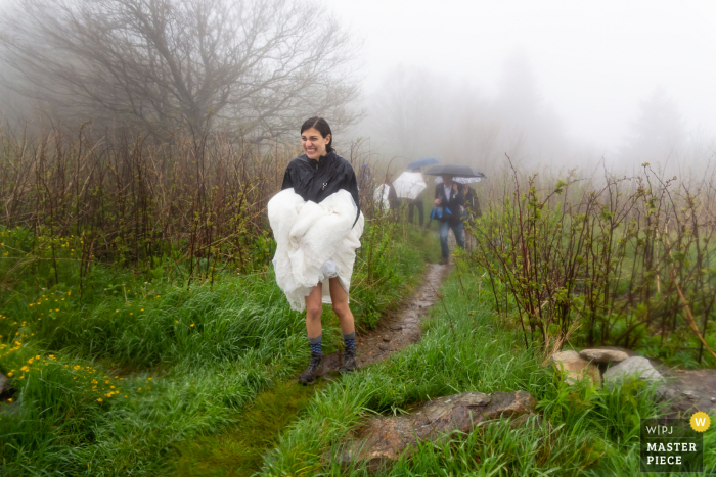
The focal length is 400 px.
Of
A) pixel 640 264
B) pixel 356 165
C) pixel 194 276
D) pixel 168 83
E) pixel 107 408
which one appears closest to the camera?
pixel 107 408

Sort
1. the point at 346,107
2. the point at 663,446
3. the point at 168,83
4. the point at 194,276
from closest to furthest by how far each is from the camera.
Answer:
the point at 663,446, the point at 194,276, the point at 168,83, the point at 346,107

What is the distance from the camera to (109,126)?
10.1 metres

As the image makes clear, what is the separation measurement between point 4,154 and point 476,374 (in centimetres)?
585

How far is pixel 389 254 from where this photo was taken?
572 cm

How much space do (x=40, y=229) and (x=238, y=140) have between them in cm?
495

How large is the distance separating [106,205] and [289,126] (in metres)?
7.02

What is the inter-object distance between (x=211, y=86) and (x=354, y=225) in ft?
31.0

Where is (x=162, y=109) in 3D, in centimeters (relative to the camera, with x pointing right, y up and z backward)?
(-508, 334, -1047)

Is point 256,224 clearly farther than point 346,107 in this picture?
No

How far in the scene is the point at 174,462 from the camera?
2.20 m

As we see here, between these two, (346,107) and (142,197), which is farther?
(346,107)

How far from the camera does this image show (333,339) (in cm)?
356

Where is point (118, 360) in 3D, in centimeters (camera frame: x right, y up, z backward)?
(-183, -93, -308)

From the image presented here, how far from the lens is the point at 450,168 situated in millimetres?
8062

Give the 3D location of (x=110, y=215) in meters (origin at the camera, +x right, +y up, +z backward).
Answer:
(-2.86, 0.27, -4.68)

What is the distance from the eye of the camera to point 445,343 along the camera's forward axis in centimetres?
305

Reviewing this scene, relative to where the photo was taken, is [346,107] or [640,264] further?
[346,107]

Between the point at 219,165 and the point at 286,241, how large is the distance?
7.05 ft

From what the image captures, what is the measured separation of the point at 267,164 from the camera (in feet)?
19.8

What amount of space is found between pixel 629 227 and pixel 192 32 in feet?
36.1

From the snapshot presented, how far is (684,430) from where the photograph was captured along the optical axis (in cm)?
198

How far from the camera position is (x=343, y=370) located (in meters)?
3.02
